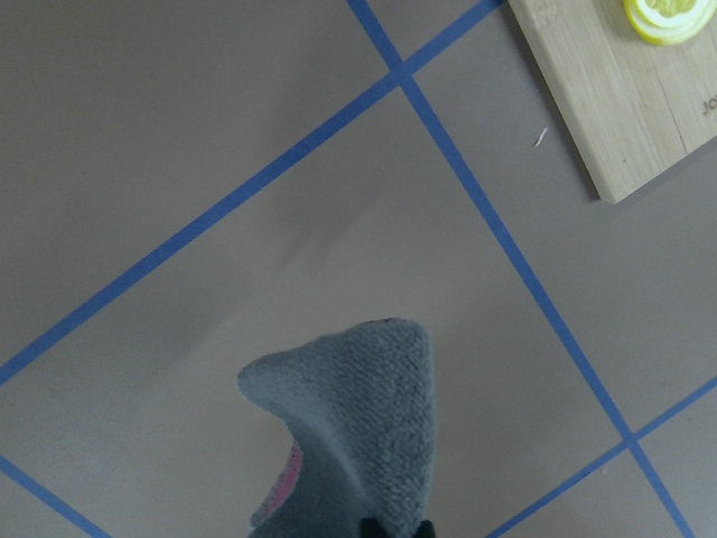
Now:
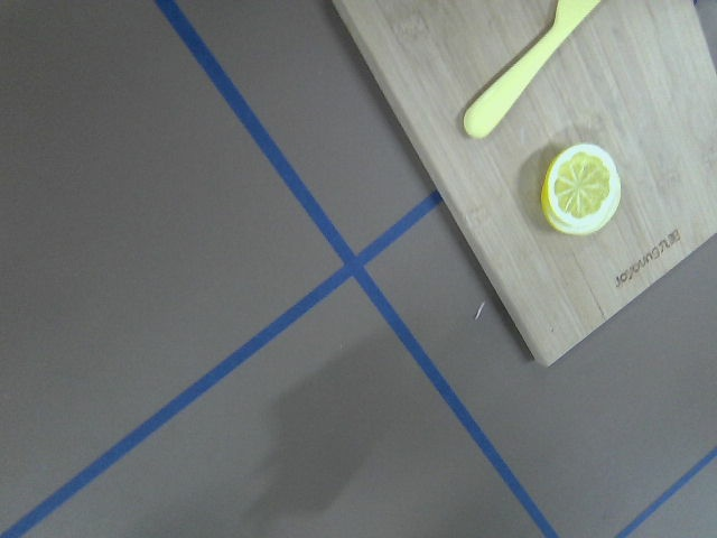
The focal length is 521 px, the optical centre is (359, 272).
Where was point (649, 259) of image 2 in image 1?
out of view
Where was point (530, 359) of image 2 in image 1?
[595, 198]
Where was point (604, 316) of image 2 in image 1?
[686, 149]
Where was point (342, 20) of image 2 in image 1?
out of view
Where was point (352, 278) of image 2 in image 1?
[398, 88]
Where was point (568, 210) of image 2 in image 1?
[655, 6]
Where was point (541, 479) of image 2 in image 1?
[597, 337]
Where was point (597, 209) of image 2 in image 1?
[690, 7]
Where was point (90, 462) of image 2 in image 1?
[126, 273]
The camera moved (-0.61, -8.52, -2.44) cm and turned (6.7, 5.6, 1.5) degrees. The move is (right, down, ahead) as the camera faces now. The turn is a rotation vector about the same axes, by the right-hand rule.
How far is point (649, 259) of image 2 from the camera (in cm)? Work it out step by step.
In image 1: out of view, so can't triangulate
Estimated depth ≈ 43.3 cm
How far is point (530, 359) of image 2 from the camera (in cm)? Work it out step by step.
In image 1: (595, 198)
Lens distortion: small
With the camera's turn undone = (595, 198) rotated by (-6.7, -5.6, -1.5) degrees = (533, 256)
Disparity in y = 256 - 359 = -103 px
Pixels from centre = 256 - 272 = -16 px
Depth = (focal length * move down - pixels from centre * move ahead) / disparity = (521 * (-8.52) - (-16) * (-2.44)) / (-103) = (-4438.92 - 39.04) / (-103) = -4477.96 / (-103) = 43.5 cm
